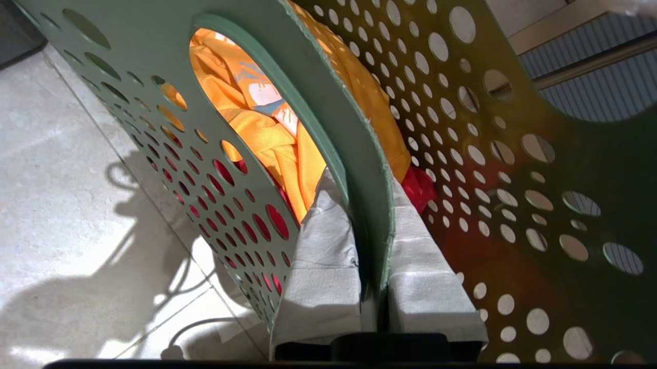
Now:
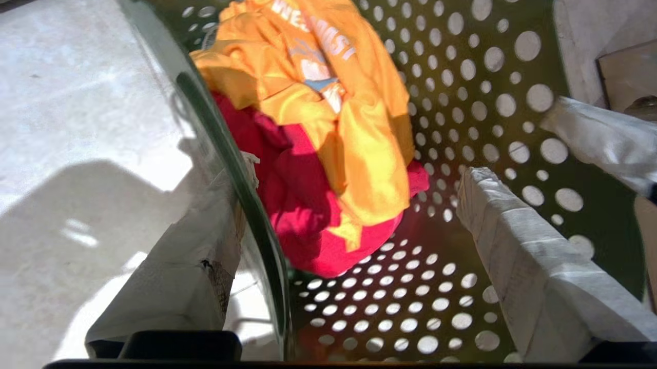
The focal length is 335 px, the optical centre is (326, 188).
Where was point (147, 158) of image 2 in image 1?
[99, 195]
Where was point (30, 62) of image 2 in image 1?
out of view
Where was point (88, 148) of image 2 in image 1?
[44, 195]
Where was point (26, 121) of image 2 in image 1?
out of view
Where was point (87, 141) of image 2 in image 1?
[42, 188]
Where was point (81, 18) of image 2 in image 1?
[25, 88]
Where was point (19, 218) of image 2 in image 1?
out of view
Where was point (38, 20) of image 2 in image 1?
out of view
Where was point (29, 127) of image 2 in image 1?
out of view
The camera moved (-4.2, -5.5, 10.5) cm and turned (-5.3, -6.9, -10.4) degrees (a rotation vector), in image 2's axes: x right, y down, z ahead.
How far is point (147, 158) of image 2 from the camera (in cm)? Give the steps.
Same point in image 1: (99, 195)
Lens distortion: small
With the camera's turn undone = (99, 195) rotated by (5.3, 6.9, 10.4) degrees = (157, 130)
Disparity in y = 130 − 158 = -28 px
Pixels from centre = 130 − 188 = -58 px
Depth = (focal length × move down − pixels from centre × move ahead) ÷ disparity = (335 × (-5.5) − (-58) × 10.5) ÷ (-28) = (-1842.5 − (-609)) ÷ (-28) = -1233.5 ÷ (-28) = 44.1 cm
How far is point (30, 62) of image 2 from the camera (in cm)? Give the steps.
Same point in image 1: out of view, so can't triangulate
Depth ≈ 38.0 cm
